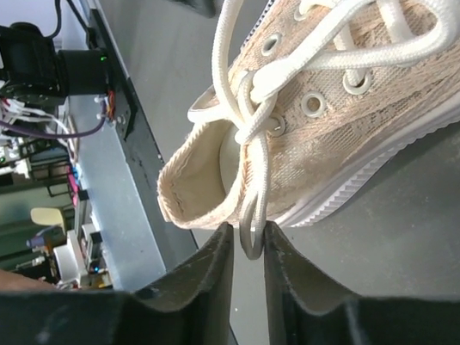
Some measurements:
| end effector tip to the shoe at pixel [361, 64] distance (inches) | 3 |
